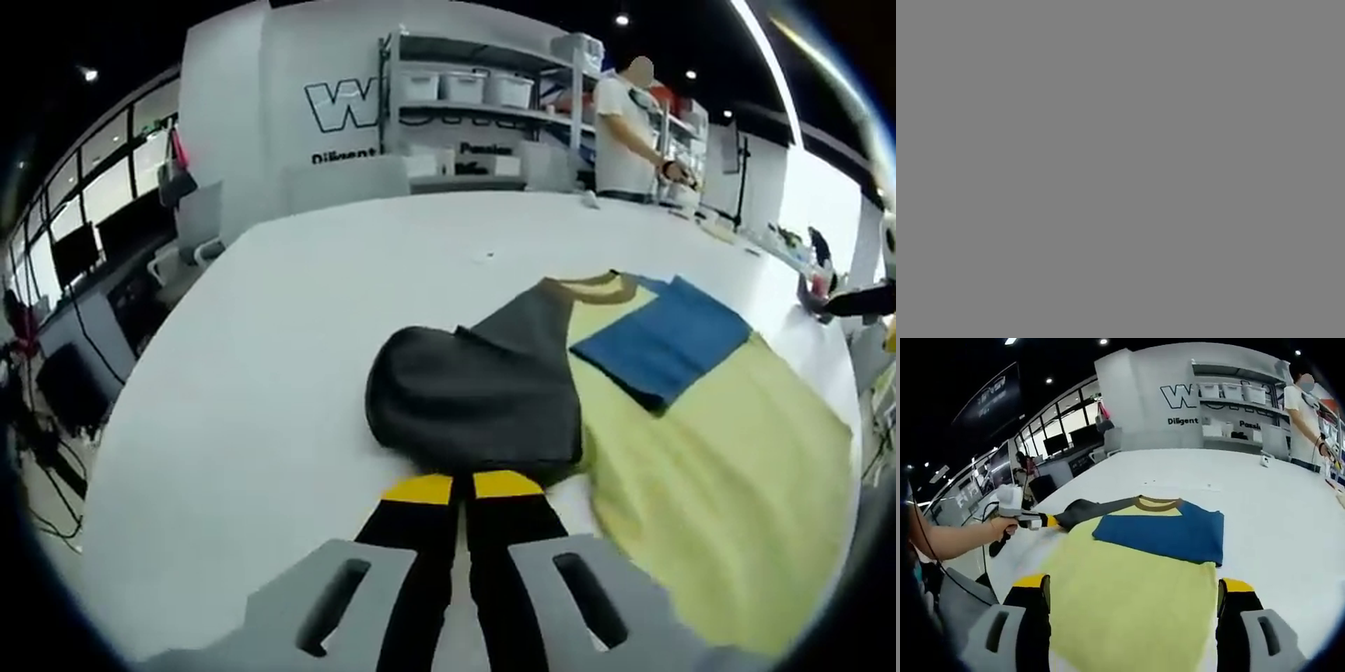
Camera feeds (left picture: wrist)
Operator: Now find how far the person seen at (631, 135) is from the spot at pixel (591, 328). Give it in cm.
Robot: 130.2cm
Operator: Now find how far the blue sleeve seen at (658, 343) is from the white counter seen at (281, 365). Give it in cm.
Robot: 32.4cm
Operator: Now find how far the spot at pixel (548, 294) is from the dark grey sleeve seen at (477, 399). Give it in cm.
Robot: 19.0cm
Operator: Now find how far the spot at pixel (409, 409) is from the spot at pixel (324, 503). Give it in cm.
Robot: 6.9cm
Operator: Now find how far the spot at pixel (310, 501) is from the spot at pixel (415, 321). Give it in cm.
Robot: 17.1cm
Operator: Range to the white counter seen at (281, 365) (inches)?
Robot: 8.2in
